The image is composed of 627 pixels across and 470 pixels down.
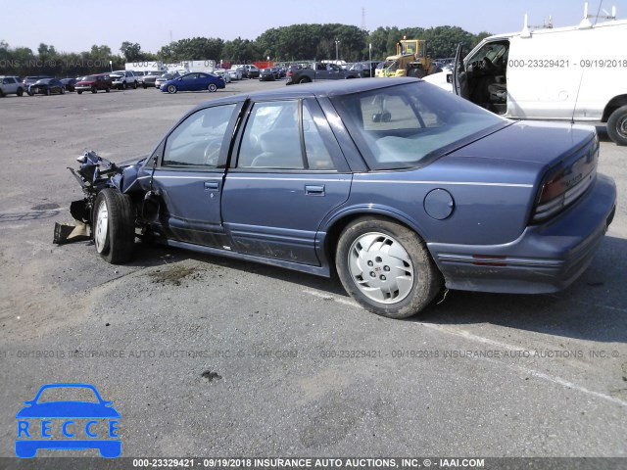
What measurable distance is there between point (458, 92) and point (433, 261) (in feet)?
25.6

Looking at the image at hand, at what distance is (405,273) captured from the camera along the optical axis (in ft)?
12.1

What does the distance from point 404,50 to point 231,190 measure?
37956 mm

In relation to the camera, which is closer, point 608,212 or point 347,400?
point 347,400

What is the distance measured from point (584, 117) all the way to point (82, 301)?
29.1 feet

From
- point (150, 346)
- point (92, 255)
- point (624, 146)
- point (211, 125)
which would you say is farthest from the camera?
point (624, 146)

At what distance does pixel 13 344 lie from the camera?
400 centimetres

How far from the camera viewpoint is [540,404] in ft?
9.27

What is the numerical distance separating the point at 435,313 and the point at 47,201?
665 cm

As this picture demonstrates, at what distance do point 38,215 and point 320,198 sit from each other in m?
5.23

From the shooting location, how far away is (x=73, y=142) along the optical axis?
14570 millimetres

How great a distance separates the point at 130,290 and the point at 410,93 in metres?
2.92

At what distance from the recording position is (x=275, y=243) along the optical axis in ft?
14.1

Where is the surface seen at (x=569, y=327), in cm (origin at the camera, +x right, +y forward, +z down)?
(166, 354, 60)

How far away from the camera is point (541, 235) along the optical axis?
3189 mm

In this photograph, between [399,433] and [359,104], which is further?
[359,104]

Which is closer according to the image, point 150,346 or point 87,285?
point 150,346

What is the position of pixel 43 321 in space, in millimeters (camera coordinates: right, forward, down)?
(-2135, 4336, 686)

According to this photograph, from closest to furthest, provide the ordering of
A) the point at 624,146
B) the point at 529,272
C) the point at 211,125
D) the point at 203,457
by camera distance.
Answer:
1. the point at 203,457
2. the point at 529,272
3. the point at 211,125
4. the point at 624,146

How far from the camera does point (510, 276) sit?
329 centimetres

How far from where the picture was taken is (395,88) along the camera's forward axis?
14.5 feet

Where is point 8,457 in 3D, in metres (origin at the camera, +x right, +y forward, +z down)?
(-1.58, 2.83, 1.15)

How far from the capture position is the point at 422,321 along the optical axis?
3797 millimetres
